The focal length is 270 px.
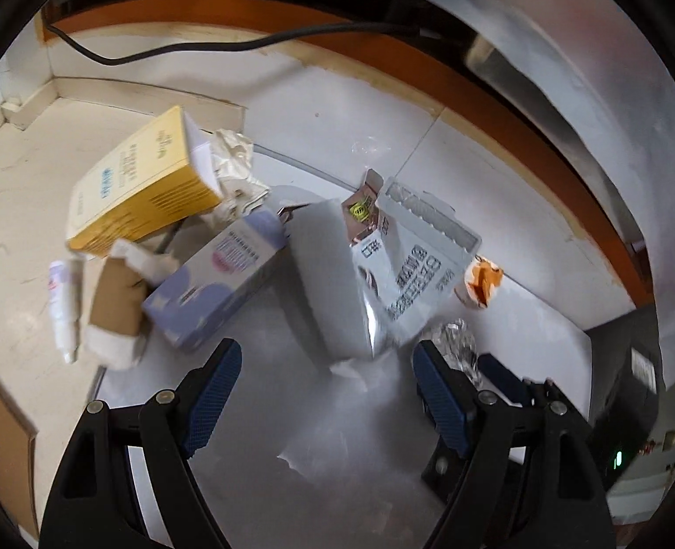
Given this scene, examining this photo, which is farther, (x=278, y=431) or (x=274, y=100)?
(x=274, y=100)

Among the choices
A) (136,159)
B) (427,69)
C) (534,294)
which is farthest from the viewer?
(534,294)

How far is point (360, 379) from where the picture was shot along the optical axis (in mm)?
199

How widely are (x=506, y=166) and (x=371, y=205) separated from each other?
14.5 centimetres

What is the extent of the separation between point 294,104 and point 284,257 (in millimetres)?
154

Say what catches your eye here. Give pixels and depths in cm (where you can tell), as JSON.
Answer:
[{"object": "small white tube", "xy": [64, 308]}, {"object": "torn cardboard scrap", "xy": [116, 308]}, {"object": "torn silver pouch", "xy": [380, 272], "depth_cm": 24.2}, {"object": "yellow box", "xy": [138, 185]}, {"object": "bare white countertop", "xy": [336, 453], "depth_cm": 17.0}, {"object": "lilac carton", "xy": [217, 277], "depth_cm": 16.1}]

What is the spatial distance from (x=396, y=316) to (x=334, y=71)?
0.731 ft

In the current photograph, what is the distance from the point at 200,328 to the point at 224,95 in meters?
0.242

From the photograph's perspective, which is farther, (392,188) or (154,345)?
(392,188)

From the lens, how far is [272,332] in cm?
19.4

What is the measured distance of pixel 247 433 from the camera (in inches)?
6.23

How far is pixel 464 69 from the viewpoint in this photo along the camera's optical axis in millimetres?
141

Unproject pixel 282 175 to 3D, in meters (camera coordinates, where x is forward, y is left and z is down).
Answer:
(0.258, 0.056, -0.101)

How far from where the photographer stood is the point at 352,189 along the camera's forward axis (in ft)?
0.904

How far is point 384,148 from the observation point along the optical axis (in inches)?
9.39

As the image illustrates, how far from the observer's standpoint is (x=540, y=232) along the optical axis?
0.801 ft

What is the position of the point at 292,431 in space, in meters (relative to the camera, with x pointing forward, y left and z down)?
(0.168, 0.032, 0.113)

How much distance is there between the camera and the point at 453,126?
0.193 metres
